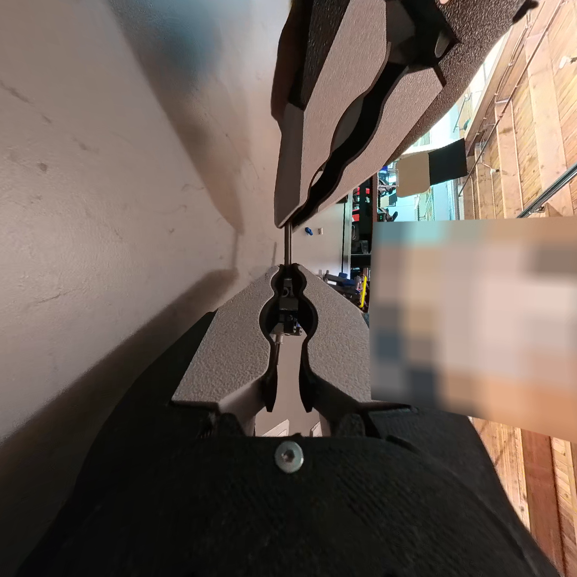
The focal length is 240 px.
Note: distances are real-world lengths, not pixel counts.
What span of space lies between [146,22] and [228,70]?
60 mm

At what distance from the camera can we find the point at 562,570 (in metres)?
3.609

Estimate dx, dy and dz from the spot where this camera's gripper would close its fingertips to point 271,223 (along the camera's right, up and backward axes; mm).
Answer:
(-15, 40, -50)

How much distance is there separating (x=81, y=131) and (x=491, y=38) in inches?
6.62

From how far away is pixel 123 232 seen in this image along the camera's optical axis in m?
0.086

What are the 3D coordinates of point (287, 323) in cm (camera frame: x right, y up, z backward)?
(-0.1, -2.6, -18.4)

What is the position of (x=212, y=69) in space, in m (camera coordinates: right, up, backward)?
(-0.041, 0.118, -0.130)

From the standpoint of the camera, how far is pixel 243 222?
6.35 inches

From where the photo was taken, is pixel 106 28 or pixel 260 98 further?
pixel 260 98

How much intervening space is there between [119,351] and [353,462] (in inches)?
3.20

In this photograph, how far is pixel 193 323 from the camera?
118mm

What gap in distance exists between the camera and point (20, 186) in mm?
61

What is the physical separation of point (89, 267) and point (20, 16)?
63mm

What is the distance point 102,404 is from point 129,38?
128mm

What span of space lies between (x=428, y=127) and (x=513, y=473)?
23.715ft

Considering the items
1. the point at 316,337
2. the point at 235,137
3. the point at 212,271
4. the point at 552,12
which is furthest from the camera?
the point at 552,12

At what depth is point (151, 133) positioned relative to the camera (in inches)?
3.76

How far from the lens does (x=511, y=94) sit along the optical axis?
486.5 centimetres

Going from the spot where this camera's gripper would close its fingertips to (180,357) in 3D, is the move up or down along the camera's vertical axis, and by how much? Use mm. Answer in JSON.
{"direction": "down", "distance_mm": 36}

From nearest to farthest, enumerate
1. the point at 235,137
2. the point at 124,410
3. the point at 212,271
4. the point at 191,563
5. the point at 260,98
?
the point at 191,563 → the point at 124,410 → the point at 212,271 → the point at 235,137 → the point at 260,98

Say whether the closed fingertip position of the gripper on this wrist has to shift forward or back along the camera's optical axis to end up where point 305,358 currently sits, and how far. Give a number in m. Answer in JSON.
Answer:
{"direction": "back", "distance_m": 0.077}

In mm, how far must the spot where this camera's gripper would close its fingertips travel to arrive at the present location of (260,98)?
135

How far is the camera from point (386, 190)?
2274 millimetres

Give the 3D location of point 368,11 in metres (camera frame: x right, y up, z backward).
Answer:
(0.029, 0.101, -0.088)

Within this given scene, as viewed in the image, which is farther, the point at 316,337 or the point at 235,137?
the point at 235,137

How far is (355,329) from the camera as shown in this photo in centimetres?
8.7
